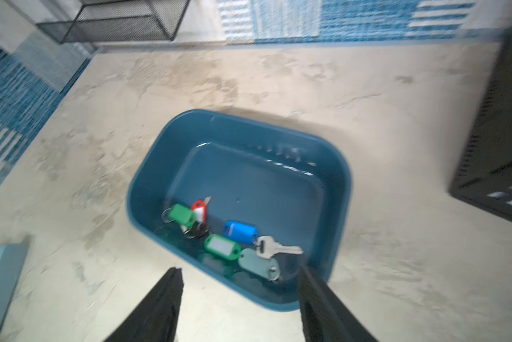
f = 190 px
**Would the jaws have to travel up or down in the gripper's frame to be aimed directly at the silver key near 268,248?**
down

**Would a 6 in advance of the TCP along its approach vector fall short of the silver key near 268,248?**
no

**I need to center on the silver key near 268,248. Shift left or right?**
right

